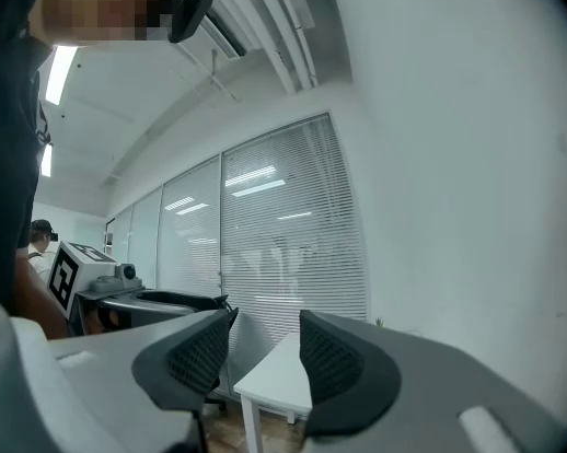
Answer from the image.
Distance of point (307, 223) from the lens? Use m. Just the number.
1.136
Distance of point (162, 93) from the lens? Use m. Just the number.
1.445
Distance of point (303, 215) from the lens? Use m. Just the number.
1.152
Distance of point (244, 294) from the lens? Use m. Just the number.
1.219
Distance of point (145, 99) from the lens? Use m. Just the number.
1.412
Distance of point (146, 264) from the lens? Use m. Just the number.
1.846
